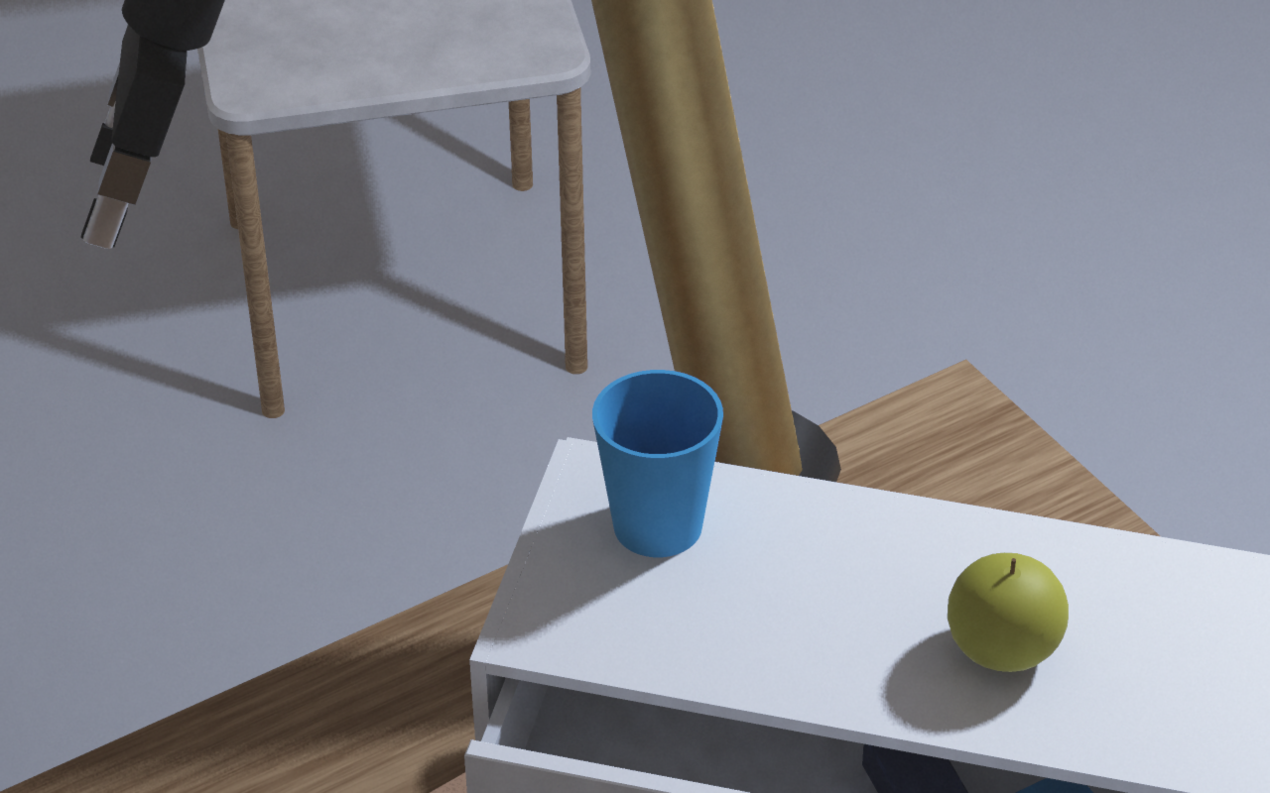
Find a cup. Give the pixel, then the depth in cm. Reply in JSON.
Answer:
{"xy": [657, 484], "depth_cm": 159.0}

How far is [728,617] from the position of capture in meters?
1.605

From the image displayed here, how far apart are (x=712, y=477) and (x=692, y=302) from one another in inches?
12.06

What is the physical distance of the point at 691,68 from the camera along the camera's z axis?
185.8 cm

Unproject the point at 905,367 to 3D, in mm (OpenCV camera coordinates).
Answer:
(337, -37, 3542)

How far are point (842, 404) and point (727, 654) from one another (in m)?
1.923

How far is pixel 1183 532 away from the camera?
3.321 meters

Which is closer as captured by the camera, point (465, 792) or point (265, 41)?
point (465, 792)

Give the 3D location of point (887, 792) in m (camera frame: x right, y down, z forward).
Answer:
(0.143, 0.224, 1.604)

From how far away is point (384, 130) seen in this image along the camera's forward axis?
391.8 centimetres

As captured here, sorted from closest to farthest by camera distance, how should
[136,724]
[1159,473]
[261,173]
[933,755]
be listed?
1. [933,755]
2. [136,724]
3. [1159,473]
4. [261,173]

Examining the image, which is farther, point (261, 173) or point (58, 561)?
point (261, 173)

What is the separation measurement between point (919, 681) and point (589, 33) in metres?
2.620

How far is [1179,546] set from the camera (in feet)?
5.393

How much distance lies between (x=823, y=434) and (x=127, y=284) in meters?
1.733

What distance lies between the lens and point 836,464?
2157 millimetres

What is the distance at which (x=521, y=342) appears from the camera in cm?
358.3

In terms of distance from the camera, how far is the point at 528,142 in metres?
3.765
